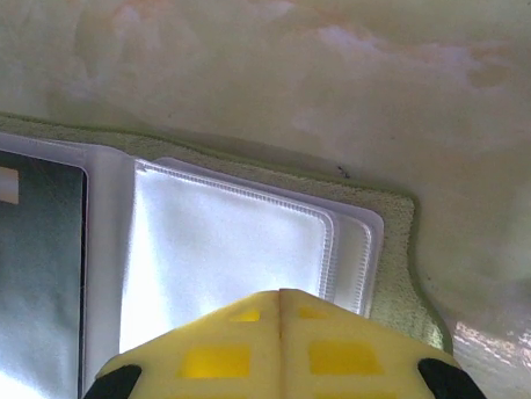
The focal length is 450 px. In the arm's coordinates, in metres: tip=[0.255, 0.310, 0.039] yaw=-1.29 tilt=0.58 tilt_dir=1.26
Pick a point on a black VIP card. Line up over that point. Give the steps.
Black VIP card: pixel (11, 205)
Going straight down, the gripper lands at: (322, 271)
Gap right in the picture ≈ -0.092 m
Gap up in the picture ≈ 0.012 m
Picture right, in the arm's axes = (cos(yaw), sin(yaw)) = (cos(-1.29), sin(-1.29)) = (0.277, -0.961)
Picture up, in the arm's axes = (-sin(yaw), cos(yaw)) = (0.961, 0.277)
Move = gap right × picture right + gap up × picture up = -0.092 × (0.277, -0.961) + 0.012 × (0.961, 0.277) = (-0.014, 0.092) m
Target = tip + move = (0.255, 0.310) + (-0.014, 0.092) = (0.241, 0.402) m
Distance to move = √((-0.014)² + 0.092²) = 0.093 m
Lined up already (within 0.02 m)? 0.093 ≥ 0.02, so no
